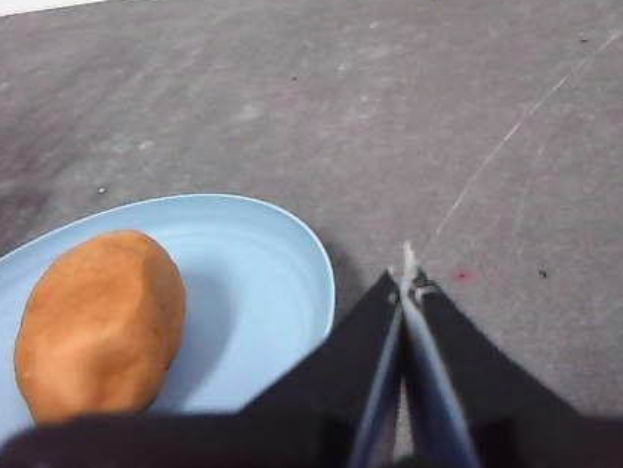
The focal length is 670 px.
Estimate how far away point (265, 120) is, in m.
0.476
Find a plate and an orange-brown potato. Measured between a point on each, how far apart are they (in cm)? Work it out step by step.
Plate: pixel (253, 265), depth ≈ 33.4 cm
Orange-brown potato: pixel (102, 317), depth ≈ 24.4 cm
Offset in the image plane ≈ 3.4 cm
Depth offset = 33.4 - 24.4 = 9.0 cm
Straight-line distance = sqrt(offset in the image plane^2 + depth offset^2) = sqrt(3.4^2 + 9.0^2) = 9.6 cm
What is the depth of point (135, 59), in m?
0.618
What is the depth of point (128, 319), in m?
0.248
